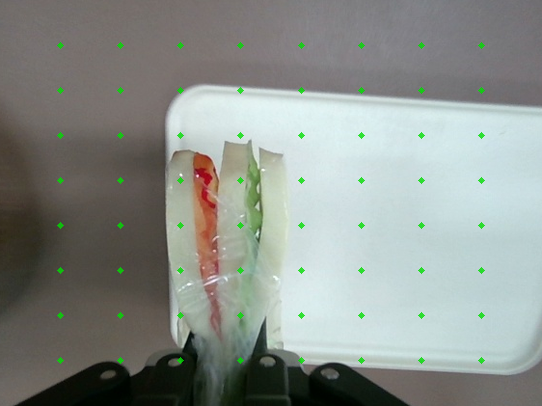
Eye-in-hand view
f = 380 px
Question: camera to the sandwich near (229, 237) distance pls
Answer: ~140 mm

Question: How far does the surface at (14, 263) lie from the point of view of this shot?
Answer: ~356 mm

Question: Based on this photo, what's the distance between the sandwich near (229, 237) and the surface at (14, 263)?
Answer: ~324 mm

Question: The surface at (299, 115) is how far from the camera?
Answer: ~315 mm

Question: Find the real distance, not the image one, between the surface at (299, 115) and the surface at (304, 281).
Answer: ~156 mm

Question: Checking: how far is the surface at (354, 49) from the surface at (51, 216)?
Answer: ~306 mm

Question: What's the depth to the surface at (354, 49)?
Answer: ~302 mm

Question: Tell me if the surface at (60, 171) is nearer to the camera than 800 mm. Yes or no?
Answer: yes

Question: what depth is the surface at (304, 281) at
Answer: ~360 mm

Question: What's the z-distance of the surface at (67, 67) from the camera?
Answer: ~304 mm

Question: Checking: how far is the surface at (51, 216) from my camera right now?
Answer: ~342 mm

